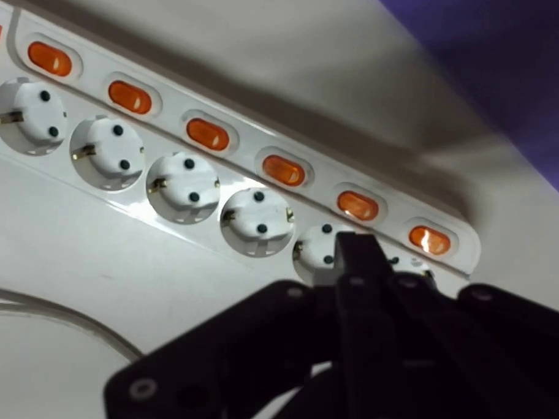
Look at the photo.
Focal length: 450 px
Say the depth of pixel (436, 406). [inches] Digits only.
3
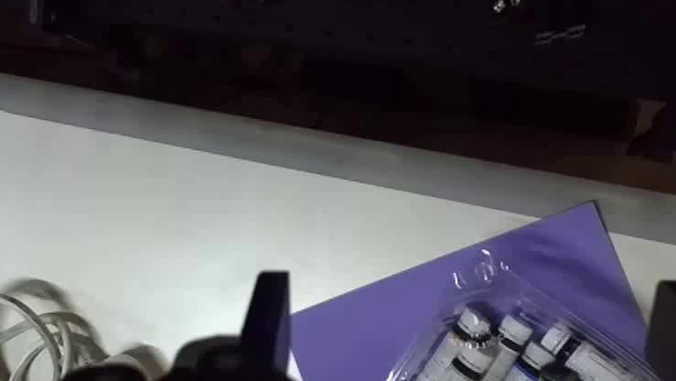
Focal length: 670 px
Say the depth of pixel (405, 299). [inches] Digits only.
20
